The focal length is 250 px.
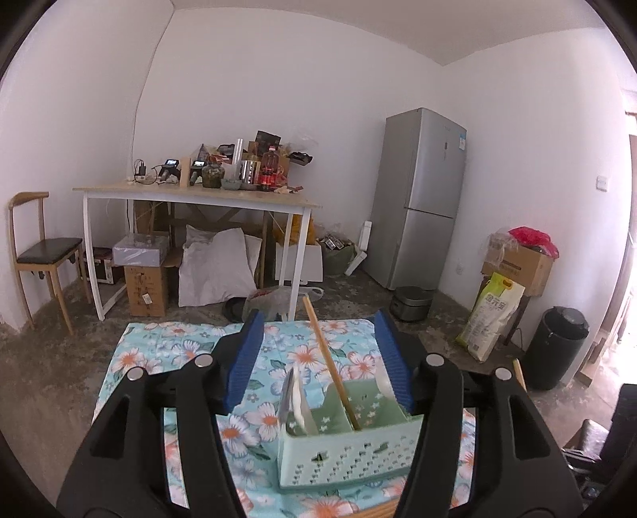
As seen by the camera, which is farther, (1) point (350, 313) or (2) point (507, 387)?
(1) point (350, 313)

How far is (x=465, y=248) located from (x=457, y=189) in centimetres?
55.6

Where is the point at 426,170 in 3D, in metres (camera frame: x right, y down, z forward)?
(0.888, -0.693, 1.818)

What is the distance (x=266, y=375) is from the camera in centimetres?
35.0

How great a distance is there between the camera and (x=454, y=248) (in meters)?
2.115

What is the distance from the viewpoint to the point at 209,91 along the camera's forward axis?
172.8cm

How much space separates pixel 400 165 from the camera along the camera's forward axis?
1.983m

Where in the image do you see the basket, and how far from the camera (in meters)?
(350, 450), 0.158 meters

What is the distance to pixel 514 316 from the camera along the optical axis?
51.99 inches

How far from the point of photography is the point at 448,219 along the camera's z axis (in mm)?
2018

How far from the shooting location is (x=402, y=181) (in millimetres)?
1956

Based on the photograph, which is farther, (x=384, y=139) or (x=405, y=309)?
(x=384, y=139)

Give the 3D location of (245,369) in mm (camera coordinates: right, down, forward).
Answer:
(-29, 44, 83)

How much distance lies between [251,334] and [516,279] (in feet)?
5.543

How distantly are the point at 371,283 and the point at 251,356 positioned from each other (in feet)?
7.210

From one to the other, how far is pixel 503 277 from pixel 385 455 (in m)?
1.529

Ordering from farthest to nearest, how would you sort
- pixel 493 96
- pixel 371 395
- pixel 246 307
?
pixel 493 96, pixel 246 307, pixel 371 395

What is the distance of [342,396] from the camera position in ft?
0.688
